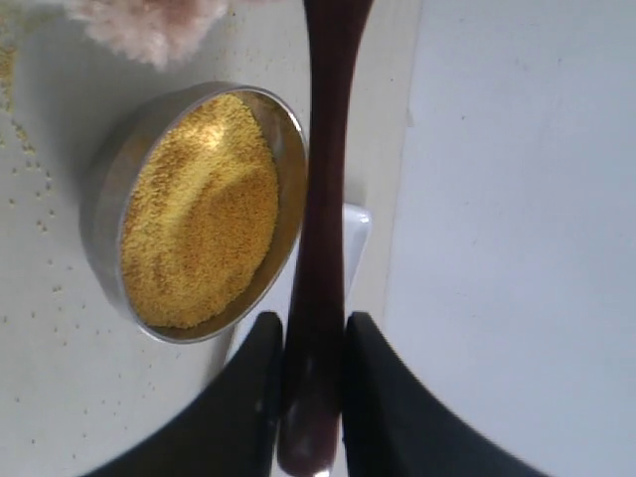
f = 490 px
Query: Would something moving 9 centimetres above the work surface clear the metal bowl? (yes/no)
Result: yes
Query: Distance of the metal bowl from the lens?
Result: 20.8 centimetres
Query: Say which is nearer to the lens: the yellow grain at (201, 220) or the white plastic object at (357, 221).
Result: the yellow grain
